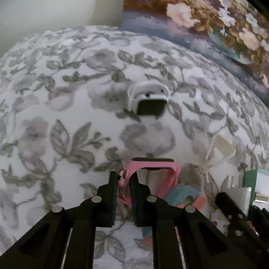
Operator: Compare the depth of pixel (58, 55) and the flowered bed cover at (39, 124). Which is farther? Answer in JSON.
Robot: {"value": "pixel (58, 55)"}
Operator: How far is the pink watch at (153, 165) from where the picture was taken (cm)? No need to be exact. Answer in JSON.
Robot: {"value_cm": 12}
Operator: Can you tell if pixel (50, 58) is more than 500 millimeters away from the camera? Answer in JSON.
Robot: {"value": false}
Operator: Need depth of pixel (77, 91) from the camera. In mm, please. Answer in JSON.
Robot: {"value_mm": 165}
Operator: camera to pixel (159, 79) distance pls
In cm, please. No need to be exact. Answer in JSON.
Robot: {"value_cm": 19}
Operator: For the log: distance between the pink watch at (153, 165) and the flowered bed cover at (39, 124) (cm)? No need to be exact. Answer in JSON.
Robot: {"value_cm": 16}
